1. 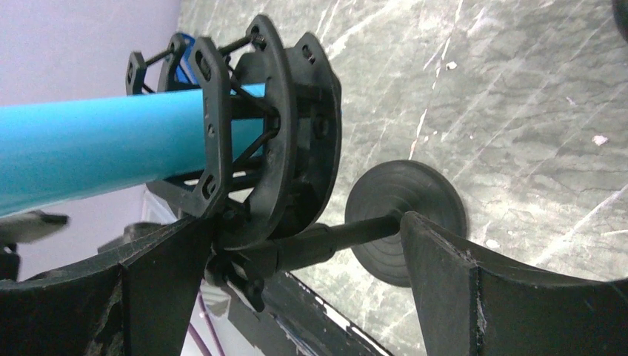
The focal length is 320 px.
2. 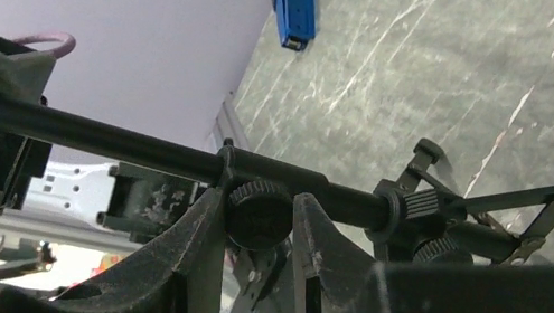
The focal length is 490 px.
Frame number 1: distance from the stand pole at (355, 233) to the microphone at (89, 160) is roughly one hundred fifty-four millimetres
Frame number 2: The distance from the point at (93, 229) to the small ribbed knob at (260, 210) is seven hundred forty-seven millimetres.
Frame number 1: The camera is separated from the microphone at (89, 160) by ninety-seven millimetres.
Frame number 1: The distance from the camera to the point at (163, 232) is one hundred eleven millimetres.
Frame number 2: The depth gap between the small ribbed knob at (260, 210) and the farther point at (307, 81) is three hundred seventy-seven millimetres.
